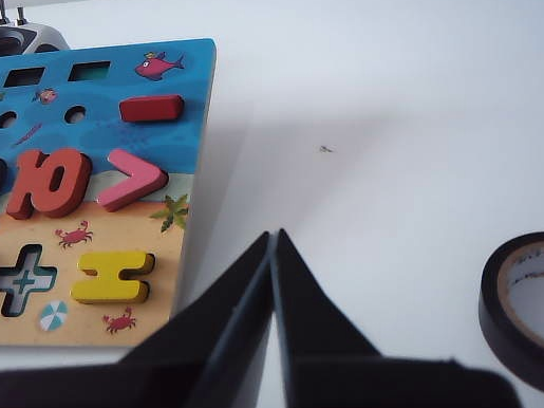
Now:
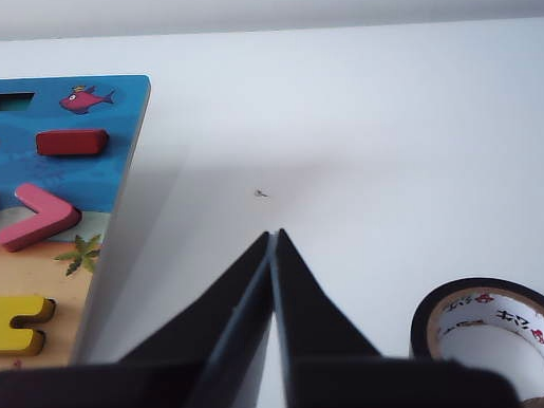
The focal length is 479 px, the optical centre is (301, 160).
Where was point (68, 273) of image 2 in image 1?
[162, 230]
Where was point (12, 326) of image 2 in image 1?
[120, 278]
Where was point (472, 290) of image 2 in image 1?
[541, 243]
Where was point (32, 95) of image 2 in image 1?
[108, 63]
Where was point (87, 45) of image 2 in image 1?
[143, 1]
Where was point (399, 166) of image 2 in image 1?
[463, 117]
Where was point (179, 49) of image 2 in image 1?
[232, 0]
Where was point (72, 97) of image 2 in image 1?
[145, 64]
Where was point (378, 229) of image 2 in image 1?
[444, 183]
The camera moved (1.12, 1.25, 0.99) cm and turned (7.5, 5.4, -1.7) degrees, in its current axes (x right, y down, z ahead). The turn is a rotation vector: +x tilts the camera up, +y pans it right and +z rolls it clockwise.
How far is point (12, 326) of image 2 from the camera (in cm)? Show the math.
Same point in image 1: (120, 278)
Lens distortion: small
Corrected for the turn = (120, 278) rotated by (-7.5, -5.4, 1.7) degrees = (52, 347)
Parallax in x = 52 - 12 = 40 px
Pixels from centre = 52 - 301 = -249 px
Depth = (focal length * move right - pixels from centre * move ahead) / parallax = (479 * 1.12 - (-249) * 0.99) / 40 = (536.48 - (-246.51)) / 40 = 782.99 / 40 = 19.6 cm
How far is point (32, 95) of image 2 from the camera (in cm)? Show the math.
Same point in image 1: (108, 63)
Lens distortion: small
Corrected for the turn = (108, 63) rotated by (-7.5, -5.4, 1.7) degrees = (60, 118)
Parallax in x = 60 - 32 = 28 px
Pixels from centre = 60 - 301 = -241 px
Depth = (focal length * move right - pixels from centre * move ahead) / parallax = (479 * 1.12 - (-241) * 0.99) / 28 = (536.48 - (-238.59)) / 28 = 775.07 / 28 = 27.7 cm
